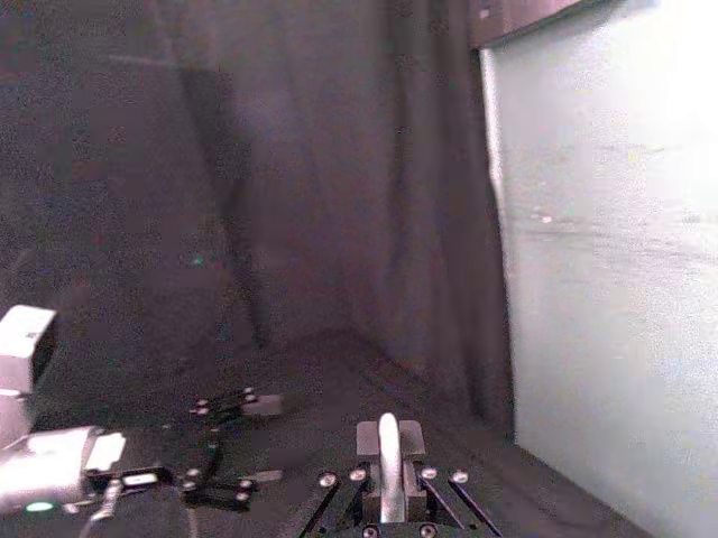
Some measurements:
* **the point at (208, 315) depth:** 79.1 centimetres.
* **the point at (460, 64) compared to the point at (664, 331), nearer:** The point at (664, 331).
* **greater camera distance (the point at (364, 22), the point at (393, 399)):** The point at (364, 22).
